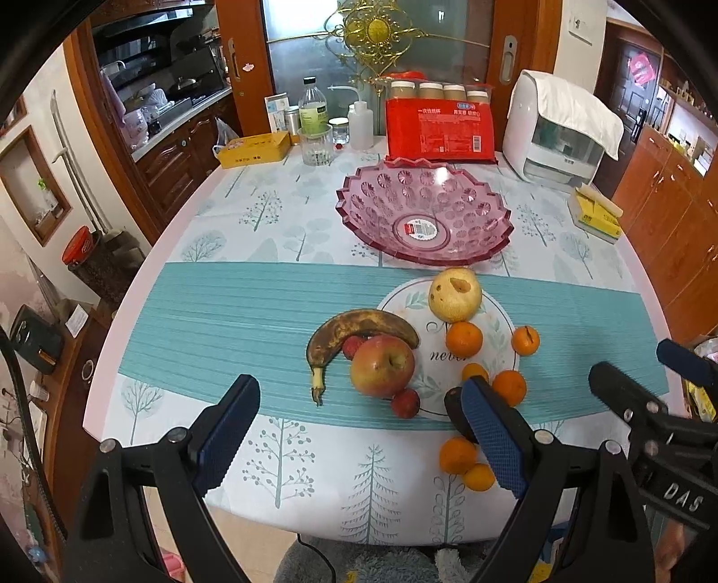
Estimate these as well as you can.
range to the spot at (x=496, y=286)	38.1 centimeters
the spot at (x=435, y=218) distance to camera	46.5 centimeters
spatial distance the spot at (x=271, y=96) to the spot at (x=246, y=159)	22.6 centimeters
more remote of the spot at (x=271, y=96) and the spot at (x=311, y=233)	the spot at (x=271, y=96)
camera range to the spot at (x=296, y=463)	25.9 centimeters
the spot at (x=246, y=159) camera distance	60.8 centimeters
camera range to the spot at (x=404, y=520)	22.0 centimeters
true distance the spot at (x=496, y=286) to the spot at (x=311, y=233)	31.1 centimeters
